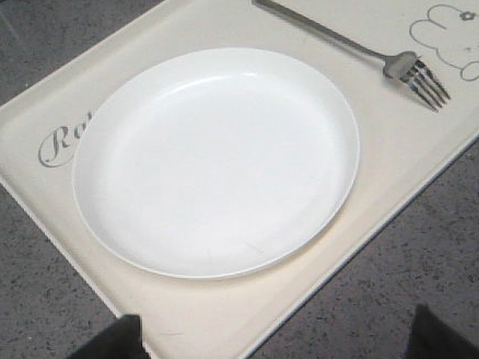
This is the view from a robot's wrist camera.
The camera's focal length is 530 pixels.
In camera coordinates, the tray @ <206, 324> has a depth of 305 mm.
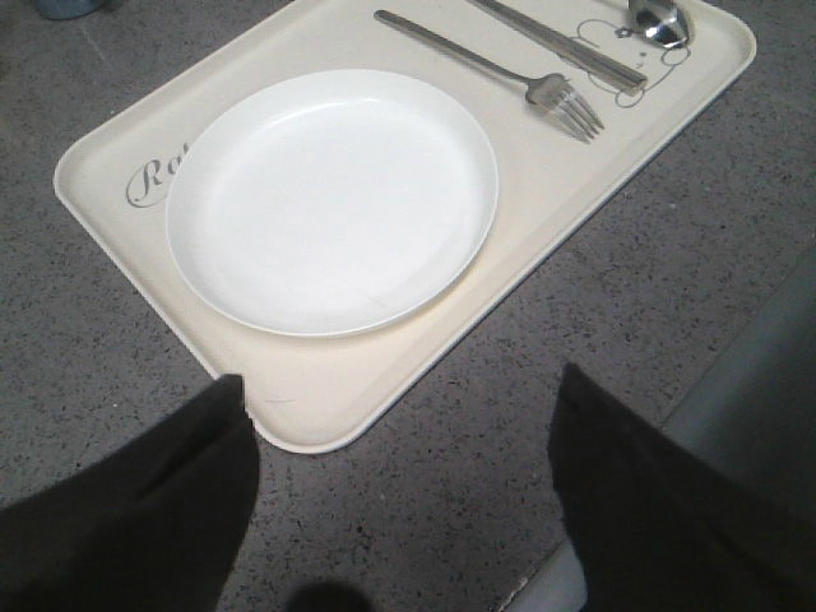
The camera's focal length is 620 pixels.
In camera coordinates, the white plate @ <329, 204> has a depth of 365 mm.
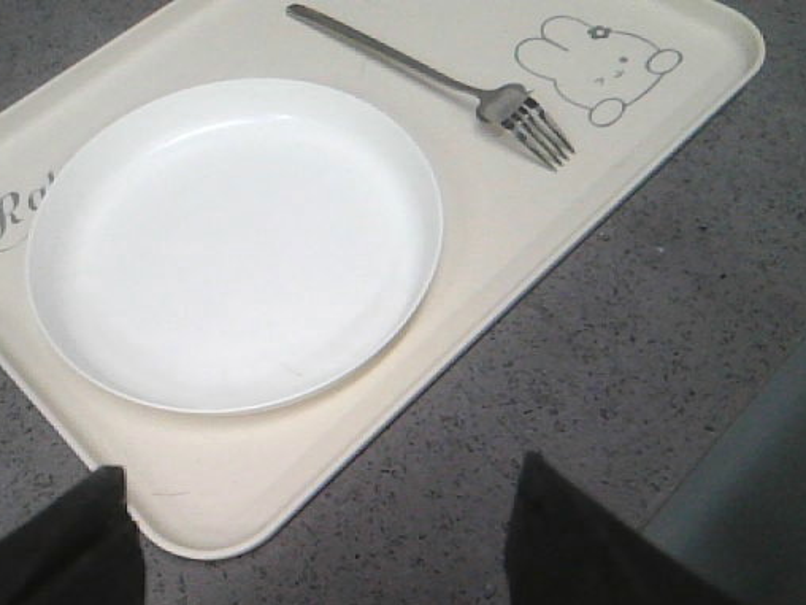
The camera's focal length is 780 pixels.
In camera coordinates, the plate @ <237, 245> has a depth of 363 mm.
